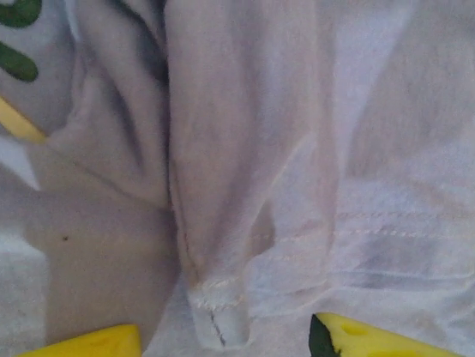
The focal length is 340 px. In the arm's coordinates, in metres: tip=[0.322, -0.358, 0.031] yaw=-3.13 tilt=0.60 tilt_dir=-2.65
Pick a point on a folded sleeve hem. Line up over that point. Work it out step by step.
Folded sleeve hem: pixel (219, 313)
Spot straight below the gripper: (222, 330)
Gap right in the picture ≈ -0.001 m
Gap up in the picture ≈ 0.006 m
Picture right, in the arm's axes = (cos(yaw), sin(yaw)) = (cos(-3.13), sin(-3.13)) = (-1.000, -0.012)
Picture up, in the arm's axes = (-sin(yaw), cos(yaw)) = (0.012, -1.000)
Move = gap right × picture right + gap up × picture up = -0.001 × (-1.000, -0.012) + 0.006 × (0.012, -1.000) = (0.001, -0.006) m
Target = tip + move = (0.322, -0.358) + (0.001, -0.006) = (0.323, -0.364) m
Length of the move = √(0.001² + (-0.006)²) = 0.006 m
Lined up before moving (within 0.02 m)? 0.006 < 0.02, so yes
